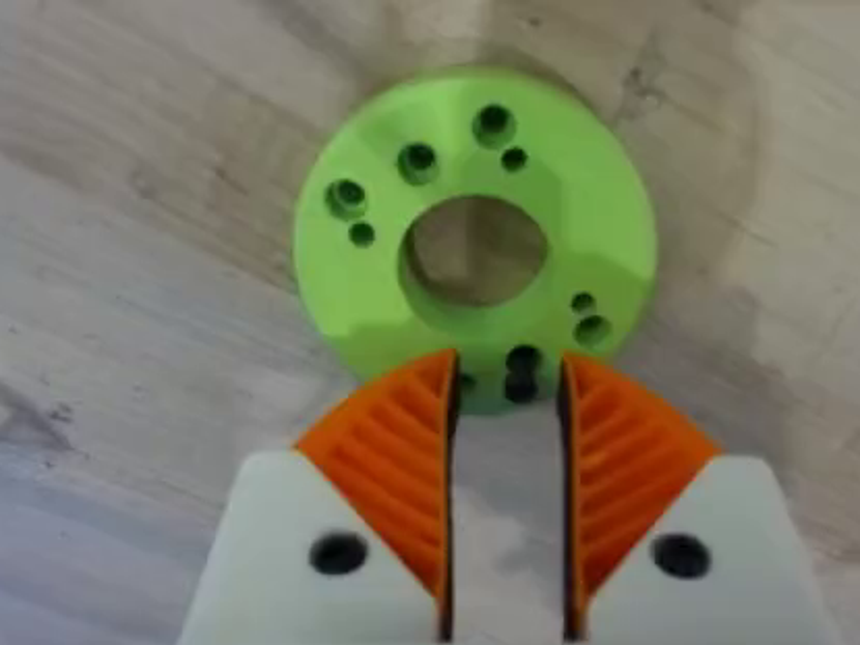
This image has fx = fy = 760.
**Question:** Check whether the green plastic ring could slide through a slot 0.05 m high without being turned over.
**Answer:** Yes

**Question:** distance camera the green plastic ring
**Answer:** From where the picture was taken, the green plastic ring is about 0.176 m away.

